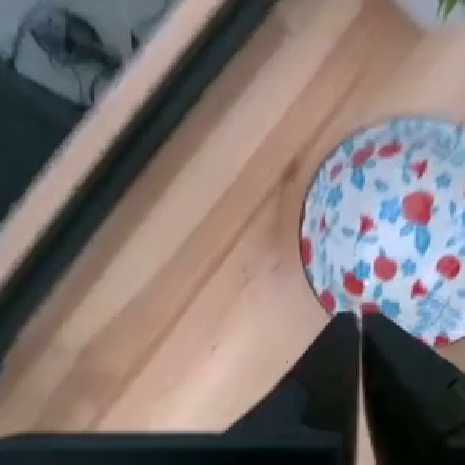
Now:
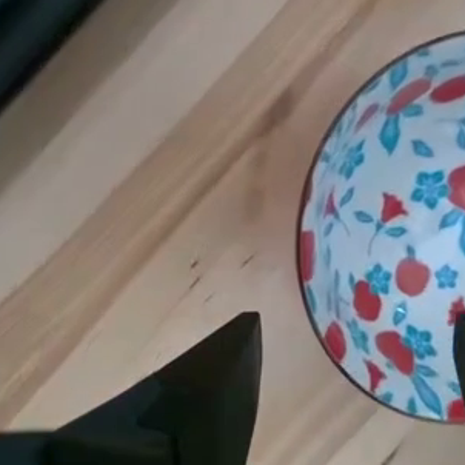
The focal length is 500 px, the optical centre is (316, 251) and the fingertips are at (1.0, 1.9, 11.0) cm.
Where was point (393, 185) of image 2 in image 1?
[366, 210]
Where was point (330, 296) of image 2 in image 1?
[326, 278]
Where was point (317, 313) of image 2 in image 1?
[316, 286]
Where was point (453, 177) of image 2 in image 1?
[405, 202]
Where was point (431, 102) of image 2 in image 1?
[380, 157]
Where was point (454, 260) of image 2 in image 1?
[413, 256]
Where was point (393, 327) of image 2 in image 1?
[373, 300]
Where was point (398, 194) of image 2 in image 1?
[370, 215]
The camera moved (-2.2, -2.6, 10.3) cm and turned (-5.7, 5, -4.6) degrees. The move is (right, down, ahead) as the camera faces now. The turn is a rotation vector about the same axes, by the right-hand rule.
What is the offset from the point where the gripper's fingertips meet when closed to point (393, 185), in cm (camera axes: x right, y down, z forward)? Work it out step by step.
In image 1: (366, 210)
Lens distortion: small
Corrected for the turn = (366, 210) rotated by (5.7, -5, 4.6) degrees = (328, 162)
Shift in x = 328 − 393 = -65 px
Pixels from centre = 328 − 316 = 12 px
Depth = (focal length × move right − pixels from centre × move ahead) / shift = (500 × (-2.2) − 12 × 10.3) / (-65) = (-1100 − 123.6) / (-65) = -1223.6 / (-65) = 18.8 cm
Right of the camera = (x − centre x) × depth / focal length = (393 − 316) × 18.8 / 500 = 2.9 cm
Down from the camera = (y − centre y) × depth / focal length = (185 − 251) × 18.8 / 500 = -2.5 cm
From the fingertips = (right, down, depth) − fingertips = (2.9, -2.5, 18.8) − (1.0, 1.9, 11.0) = (1.9, -4.4, 7.8) cm
Is that point where the fingertips would close? no
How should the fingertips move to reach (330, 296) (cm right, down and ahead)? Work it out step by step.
In image 1: (326, 278)
Lens distortion: small
Corrected for the turn = (326, 278) rotated by (5.7, -5, 4.6) degrees = (282, 227)
Shift in y = 227 − 296 = -69 px
Pixels from centre = 227 − 251 = -24 px
Depth = (focal length × move down − pixels from centre × move ahead) / shift = (500 × (-2.6) − (-24) × 10.3) / (-69) = (-1300 − (-247.2)) / (-69) = -1052.8 / (-69) = 15.3 cm
Right of the camera = (x − centre x) × depth / focal length = (330 − 316) × 15.3 / 500 = 0.4 cm
Down from the camera = (y − centre y) × depth / focal length = (296 − 251) × 15.3 / 500 = 1.4 cm
From the fingertips = (right, down, depth) − fingertips = (0.4, 1.4, 15.3) − (1.0, 1.9, 11.0) = (-0.6, -0.5, 4.3) cm
Is that point where the fingertips would close? no
